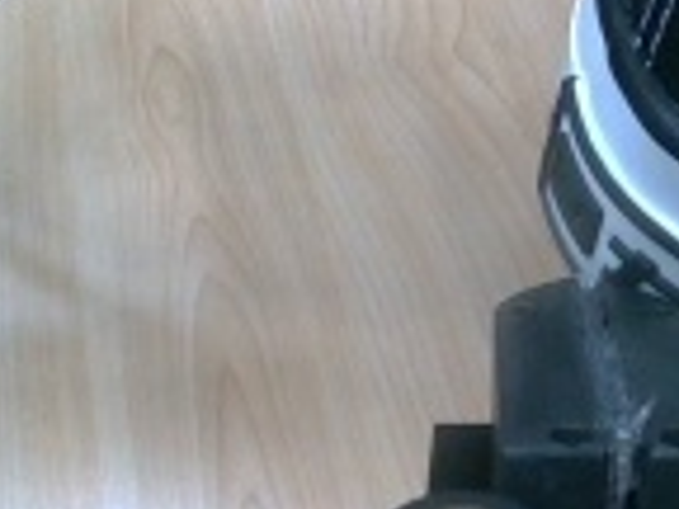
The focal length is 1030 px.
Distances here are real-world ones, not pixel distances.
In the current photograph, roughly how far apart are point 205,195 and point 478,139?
0.357ft

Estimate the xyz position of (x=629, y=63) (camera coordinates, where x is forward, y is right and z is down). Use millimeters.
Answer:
(119, 34, -22)

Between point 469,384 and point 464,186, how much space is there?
86 millimetres

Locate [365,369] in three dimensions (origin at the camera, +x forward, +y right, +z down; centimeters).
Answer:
(35.3, 1.0, 4.0)

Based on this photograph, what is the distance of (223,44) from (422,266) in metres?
0.147

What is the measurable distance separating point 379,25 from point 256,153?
8.4 cm

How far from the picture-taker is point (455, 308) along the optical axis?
362mm

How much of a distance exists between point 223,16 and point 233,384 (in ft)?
0.607

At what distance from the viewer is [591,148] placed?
129 millimetres

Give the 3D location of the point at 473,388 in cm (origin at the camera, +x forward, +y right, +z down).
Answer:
(34.2, 4.6, 4.6)

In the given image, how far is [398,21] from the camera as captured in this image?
451 mm

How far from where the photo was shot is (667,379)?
9.2 centimetres

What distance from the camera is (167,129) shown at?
0.433 metres

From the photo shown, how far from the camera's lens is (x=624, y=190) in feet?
0.402

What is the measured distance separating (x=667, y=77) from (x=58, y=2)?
0.419m

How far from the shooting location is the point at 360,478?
0.330 m

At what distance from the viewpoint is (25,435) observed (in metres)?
0.359

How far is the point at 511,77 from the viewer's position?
0.422 metres
